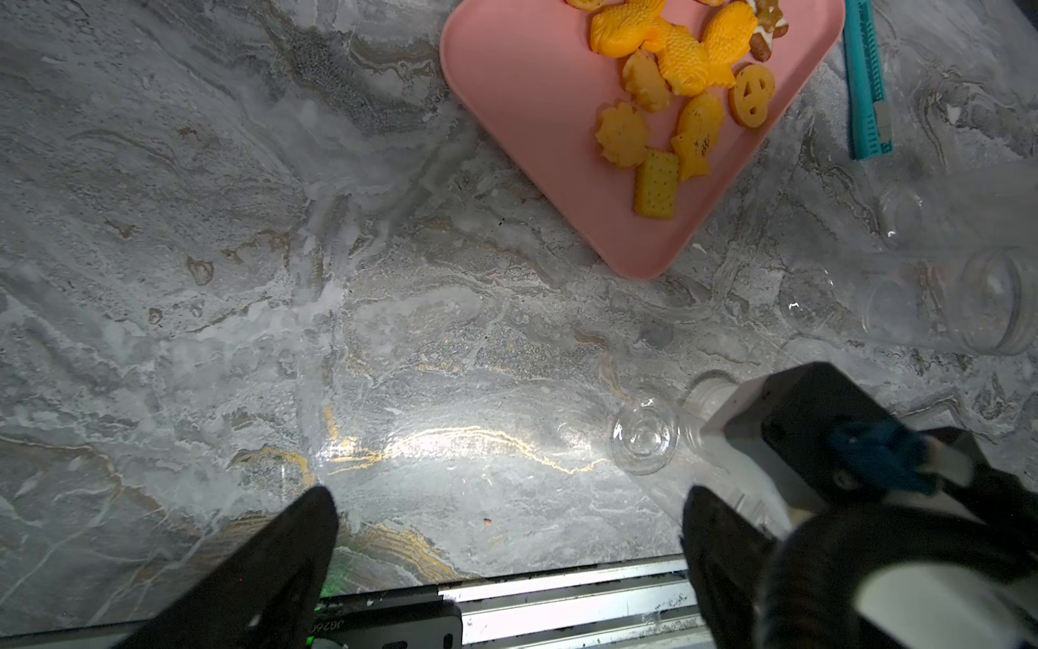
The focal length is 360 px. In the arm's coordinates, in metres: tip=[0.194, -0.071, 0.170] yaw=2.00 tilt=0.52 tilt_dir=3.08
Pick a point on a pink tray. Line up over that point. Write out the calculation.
Pink tray: at (524, 73)
Spot straight below the gripper: (449, 382)
Gap right in the image ≈ 0.051 m
Gap up in the image ≈ 0.201 m
Image right, in the arm's axes = (cos(yaw), sin(yaw)) = (cos(2.00), sin(2.00)) = (-0.416, 0.909)
Image up, in the arm's axes = (-sin(yaw), cos(yaw)) = (-0.909, -0.416)
Move = gap right × image right + gap up × image up = 0.051 × (-0.416, 0.909) + 0.201 × (-0.909, -0.416) = (-0.204, -0.037) m
Target = tip + move = (0.194, -0.071) + (-0.204, -0.037) = (-0.010, -0.108) m
Distance to move = √((-0.204)² + (-0.037)²) = 0.207 m
Lined up already (within 0.02 m)? 0.207 ≥ 0.02, so no
